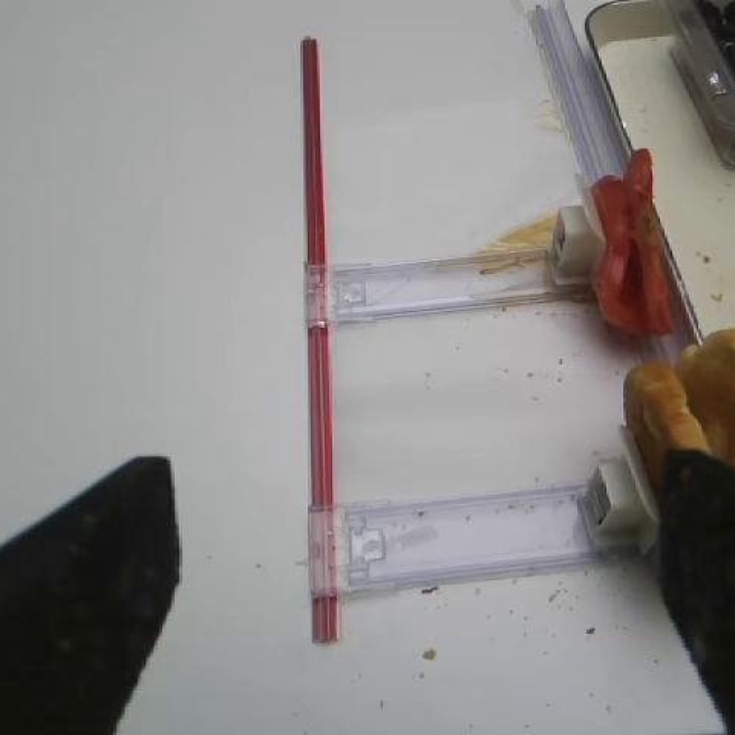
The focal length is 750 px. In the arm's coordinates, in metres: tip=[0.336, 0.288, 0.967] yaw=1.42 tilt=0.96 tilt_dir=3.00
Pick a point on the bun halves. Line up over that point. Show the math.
Bun halves: at (734, 415)
Where the gripper would land: (418, 702)
Offset right in the picture ≈ 0.119 m
Offset up in the picture ≈ 0.086 m
Picture right, in the arm's axes = (cos(yaw), sin(yaw)) = (cos(1.42), sin(1.42)) = (0.150, 0.989)
Picture up, in the arm's axes = (-sin(yaw), cos(yaw)) = (-0.989, 0.150)
Move = offset right × picture right + offset up × picture up = 0.119 × (0.150, 0.989) + 0.086 × (-0.989, 0.150) = (-0.067, 0.131) m
Goal = tip + move = (0.336, 0.288) + (-0.067, 0.131) = (0.269, 0.419) m
Distance to move = √((-0.067)² + 0.131²) = 0.147 m
Lined up already (within 0.02 m)? 0.147 ≥ 0.02, so no
